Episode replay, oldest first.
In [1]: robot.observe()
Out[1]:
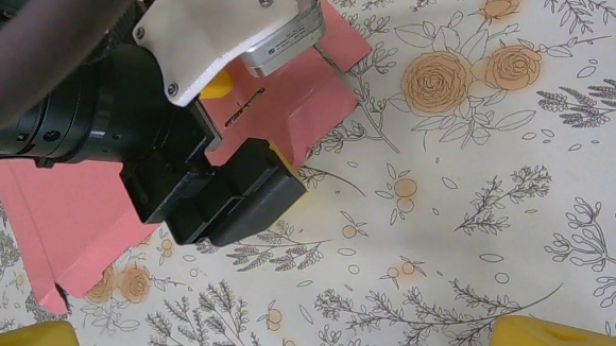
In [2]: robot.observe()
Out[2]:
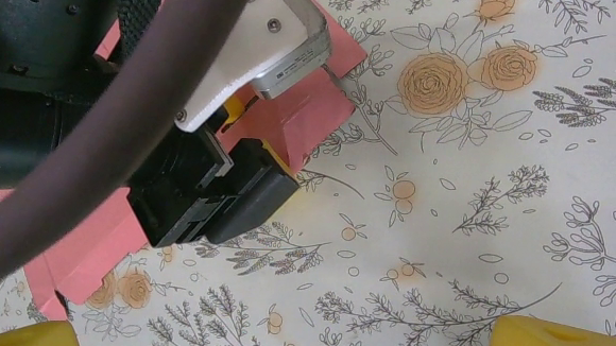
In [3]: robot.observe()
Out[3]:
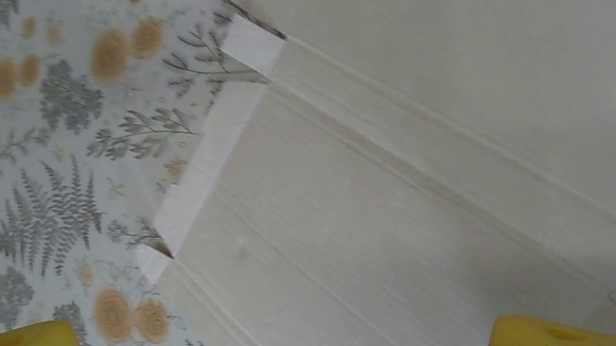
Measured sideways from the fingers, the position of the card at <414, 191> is 66 mm to the right.
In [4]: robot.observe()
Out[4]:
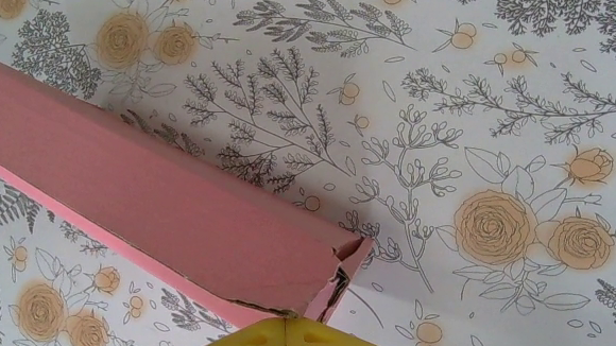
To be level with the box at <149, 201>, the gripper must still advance 38 mm.
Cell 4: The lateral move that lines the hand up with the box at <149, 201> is 39 mm to the left.
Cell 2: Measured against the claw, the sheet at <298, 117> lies right.
